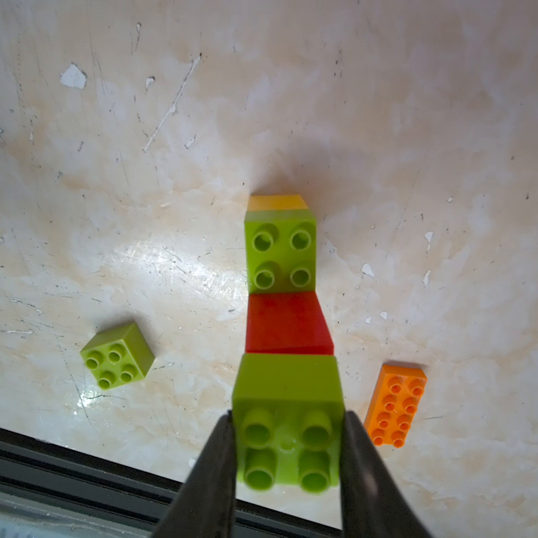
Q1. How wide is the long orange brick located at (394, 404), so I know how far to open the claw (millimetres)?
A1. Somewhere near 35 mm.

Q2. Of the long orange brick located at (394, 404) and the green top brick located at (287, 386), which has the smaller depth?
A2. The nearer one is the green top brick.

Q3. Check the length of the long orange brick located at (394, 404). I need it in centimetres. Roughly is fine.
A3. 6 cm.

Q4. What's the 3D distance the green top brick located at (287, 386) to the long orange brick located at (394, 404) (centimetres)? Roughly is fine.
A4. Close to 17 cm.

